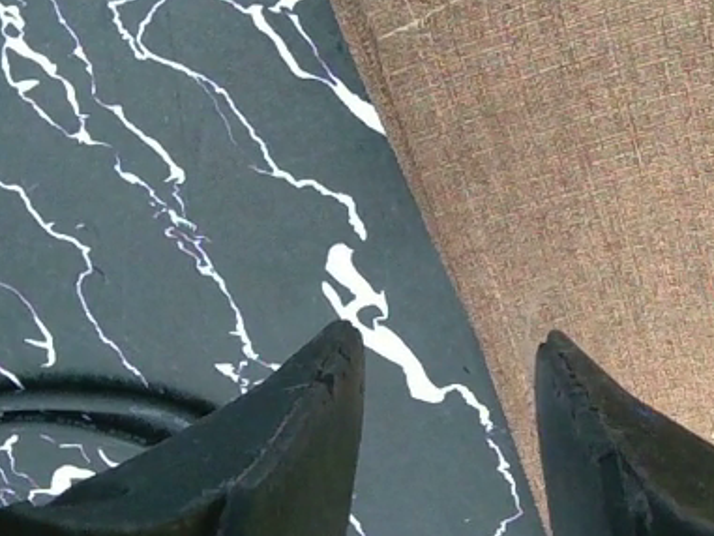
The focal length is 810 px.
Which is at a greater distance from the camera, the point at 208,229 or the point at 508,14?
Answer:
the point at 208,229
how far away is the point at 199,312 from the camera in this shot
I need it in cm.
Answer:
21 cm
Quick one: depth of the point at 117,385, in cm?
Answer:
23 cm
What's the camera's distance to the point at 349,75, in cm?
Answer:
17 cm
